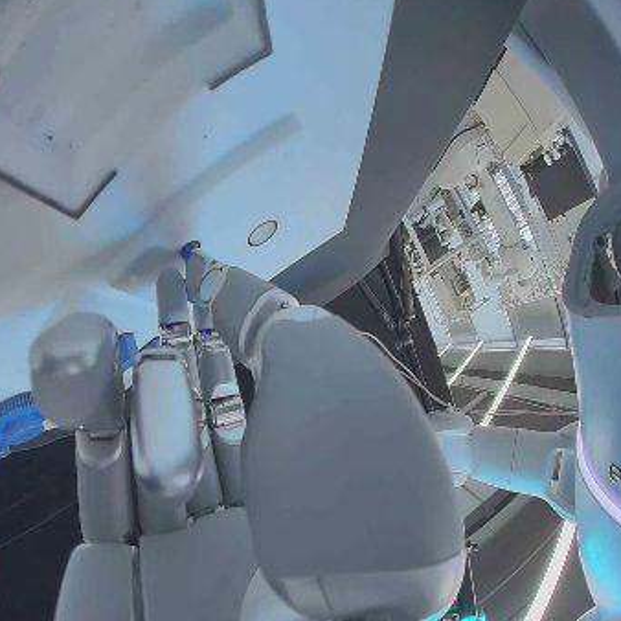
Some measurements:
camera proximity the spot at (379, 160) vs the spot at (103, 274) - the spot at (103, 274)
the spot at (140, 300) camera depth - 13.1 cm
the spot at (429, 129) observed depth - 18.9 cm
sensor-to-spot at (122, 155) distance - 5.0 cm
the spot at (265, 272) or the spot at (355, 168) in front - the spot at (355, 168)
